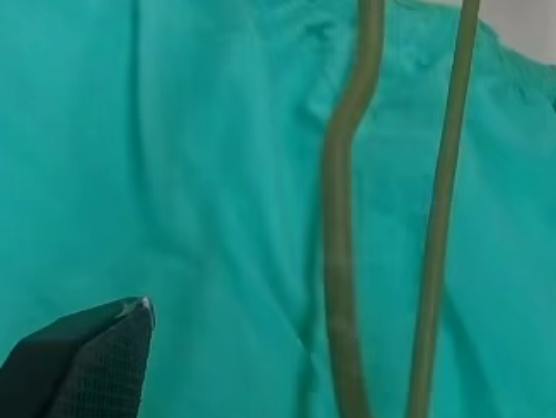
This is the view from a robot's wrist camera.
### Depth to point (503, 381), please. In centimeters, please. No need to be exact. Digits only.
18

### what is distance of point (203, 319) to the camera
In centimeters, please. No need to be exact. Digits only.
18

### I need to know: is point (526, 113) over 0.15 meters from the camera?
yes

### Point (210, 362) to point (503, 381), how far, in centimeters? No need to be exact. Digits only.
8

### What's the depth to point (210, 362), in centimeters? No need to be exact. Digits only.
17

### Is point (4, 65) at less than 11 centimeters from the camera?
no

